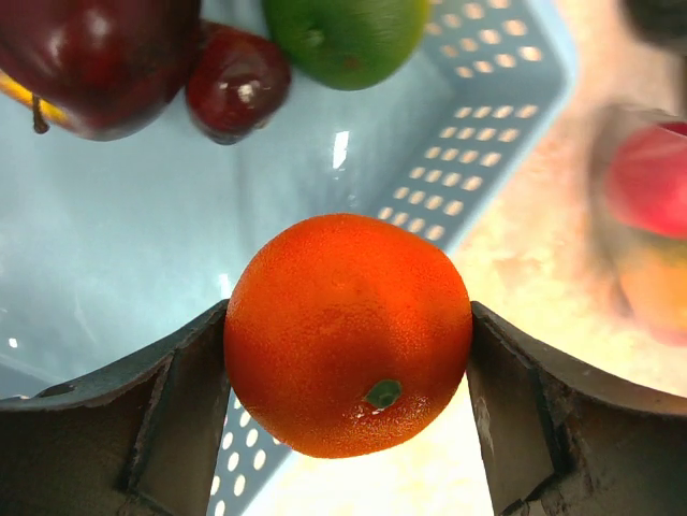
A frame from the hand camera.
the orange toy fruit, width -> Maybe 7 centimeters.
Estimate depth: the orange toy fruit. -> It's about 10 centimeters away.
